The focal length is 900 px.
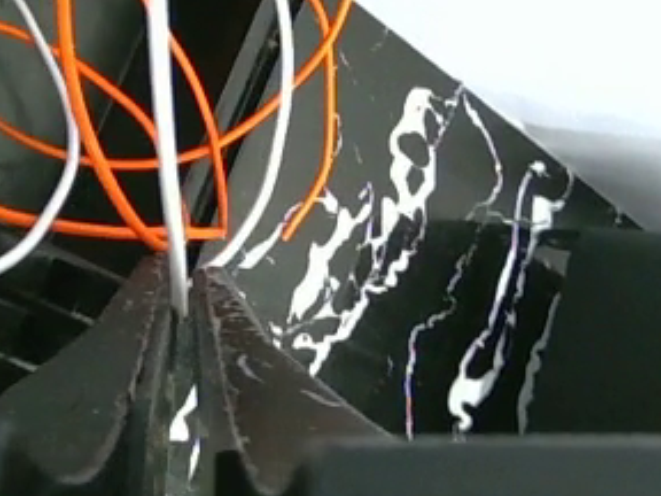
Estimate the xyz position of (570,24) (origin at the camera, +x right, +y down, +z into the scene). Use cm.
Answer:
(6.7, -6.4, 26.0)

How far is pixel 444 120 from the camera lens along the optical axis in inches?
12.53

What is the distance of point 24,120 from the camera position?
214 millimetres

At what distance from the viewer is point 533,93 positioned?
1.025ft

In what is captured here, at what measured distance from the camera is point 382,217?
30.1 centimetres

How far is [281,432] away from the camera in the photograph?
0.081 m

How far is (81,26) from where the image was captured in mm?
220

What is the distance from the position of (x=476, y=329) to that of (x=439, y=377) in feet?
0.080

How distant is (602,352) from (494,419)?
56 mm

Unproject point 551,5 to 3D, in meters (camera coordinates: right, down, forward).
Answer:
(0.060, -0.067, 0.252)

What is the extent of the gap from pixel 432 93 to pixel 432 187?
0.032 meters

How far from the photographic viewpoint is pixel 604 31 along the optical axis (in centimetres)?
25.7

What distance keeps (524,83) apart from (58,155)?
0.531 ft

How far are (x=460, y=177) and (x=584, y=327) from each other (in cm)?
6.4

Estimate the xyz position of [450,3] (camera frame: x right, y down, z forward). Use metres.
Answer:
(0.035, -0.073, 0.268)

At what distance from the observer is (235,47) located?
202 millimetres

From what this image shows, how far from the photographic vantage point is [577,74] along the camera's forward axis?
0.289 meters

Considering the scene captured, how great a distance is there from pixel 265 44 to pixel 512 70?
11.7cm
